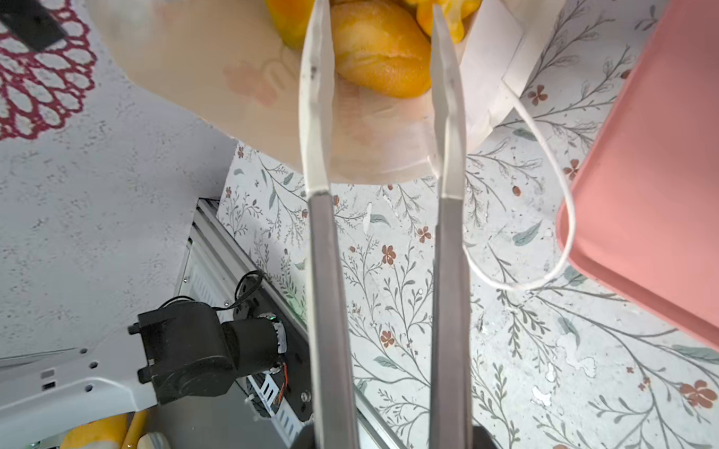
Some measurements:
Between the surface at column 639, row 105 and the surface at column 502, row 151, the one that comes first in depth is the surface at column 639, row 105.
The photo places the surface at column 230, row 243 at a depth of 0.574 metres.
The surface at column 225, row 388 is at a depth of 0.389 metres.
The surface at column 406, row 418 lies at roughly 0.322 metres from the camera.
As far as I can tell, the surface at column 684, row 52 is 0.201 metres from the camera.
The segment joining the surface at column 639, row 105 and the surface at column 684, row 52 has a length of 0.034 metres.
The surface at column 678, row 159 has a depth from the camera of 0.197 metres.
From the surface at column 225, row 388 to the surface at column 502, row 151 it is 0.355 metres.
